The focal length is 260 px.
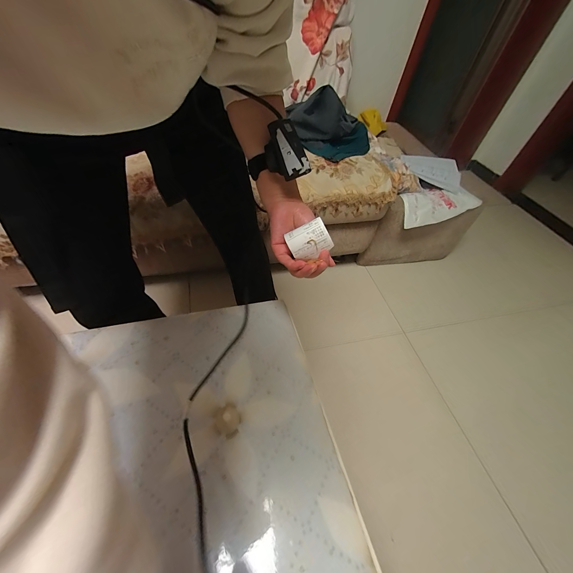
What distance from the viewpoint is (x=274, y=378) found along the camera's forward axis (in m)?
0.42

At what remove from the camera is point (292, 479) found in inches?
13.25

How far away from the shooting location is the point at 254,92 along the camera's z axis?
0.32 metres

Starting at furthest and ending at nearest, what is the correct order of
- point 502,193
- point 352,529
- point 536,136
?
point 502,193, point 536,136, point 352,529

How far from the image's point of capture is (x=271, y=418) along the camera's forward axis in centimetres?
37.9

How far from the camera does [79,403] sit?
0.495ft

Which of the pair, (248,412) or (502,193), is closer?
(248,412)

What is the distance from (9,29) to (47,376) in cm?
18.5

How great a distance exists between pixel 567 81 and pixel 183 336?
1.65 metres

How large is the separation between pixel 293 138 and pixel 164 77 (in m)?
0.15

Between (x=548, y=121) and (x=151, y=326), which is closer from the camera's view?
(x=151, y=326)

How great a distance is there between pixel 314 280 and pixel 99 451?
122.7 centimetres

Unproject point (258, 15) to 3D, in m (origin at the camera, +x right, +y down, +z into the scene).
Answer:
(-0.029, -0.284, 0.275)

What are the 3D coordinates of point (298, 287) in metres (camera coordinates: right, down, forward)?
(0.064, 0.004, 1.375)

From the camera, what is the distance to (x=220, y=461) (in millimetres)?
340

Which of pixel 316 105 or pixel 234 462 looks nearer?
pixel 234 462

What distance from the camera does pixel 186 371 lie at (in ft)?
1.36

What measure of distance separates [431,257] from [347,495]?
4.122 feet

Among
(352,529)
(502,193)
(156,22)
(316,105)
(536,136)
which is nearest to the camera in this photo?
(156,22)

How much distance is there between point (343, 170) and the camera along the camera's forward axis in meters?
0.89

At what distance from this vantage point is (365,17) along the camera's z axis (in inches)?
50.65

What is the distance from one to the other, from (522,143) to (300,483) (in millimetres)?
1903

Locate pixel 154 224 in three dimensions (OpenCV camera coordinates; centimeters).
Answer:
(-38.2, -17.9, 76.0)
